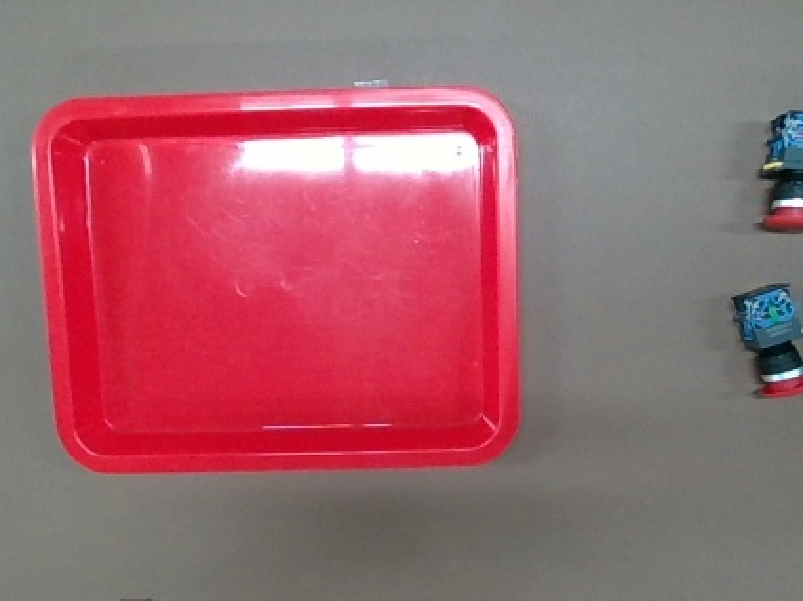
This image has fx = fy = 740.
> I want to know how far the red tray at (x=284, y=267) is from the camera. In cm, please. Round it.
54
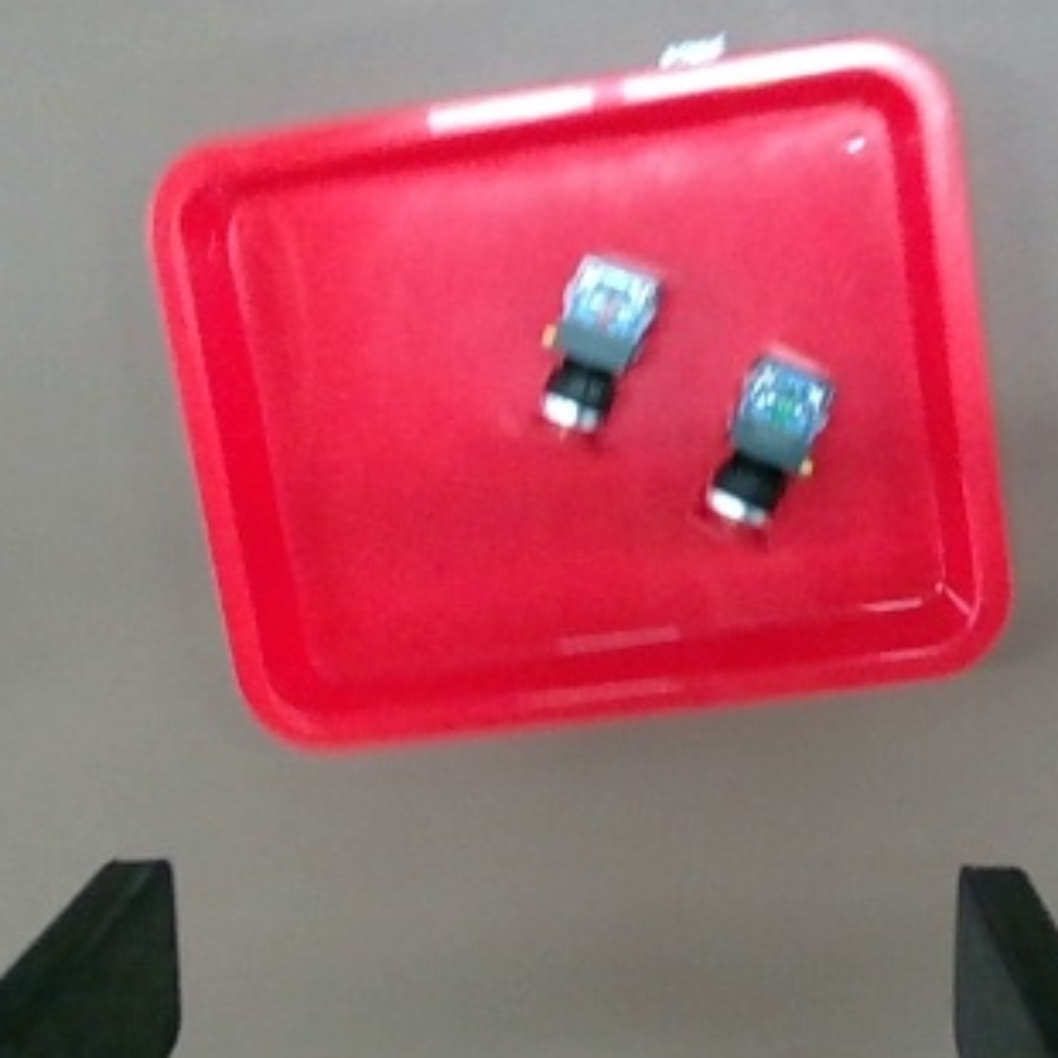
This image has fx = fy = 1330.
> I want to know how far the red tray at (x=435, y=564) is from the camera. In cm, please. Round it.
59
